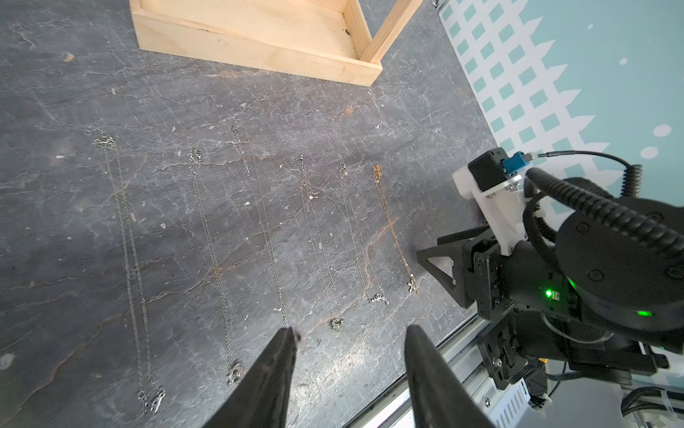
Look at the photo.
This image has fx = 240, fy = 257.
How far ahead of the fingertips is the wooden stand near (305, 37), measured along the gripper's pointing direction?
around 36.6 cm
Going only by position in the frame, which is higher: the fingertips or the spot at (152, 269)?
the spot at (152, 269)
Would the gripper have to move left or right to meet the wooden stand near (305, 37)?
left
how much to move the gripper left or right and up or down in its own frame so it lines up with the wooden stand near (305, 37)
left: 6.0 cm, up: 13.9 cm
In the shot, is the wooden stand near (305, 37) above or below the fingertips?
above
